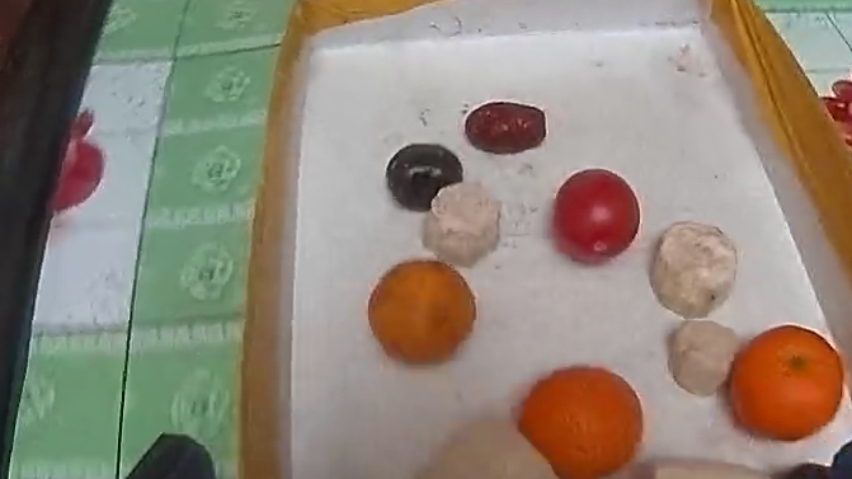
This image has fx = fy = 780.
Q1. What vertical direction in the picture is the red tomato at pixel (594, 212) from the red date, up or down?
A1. down

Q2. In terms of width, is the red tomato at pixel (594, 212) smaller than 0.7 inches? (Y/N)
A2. N

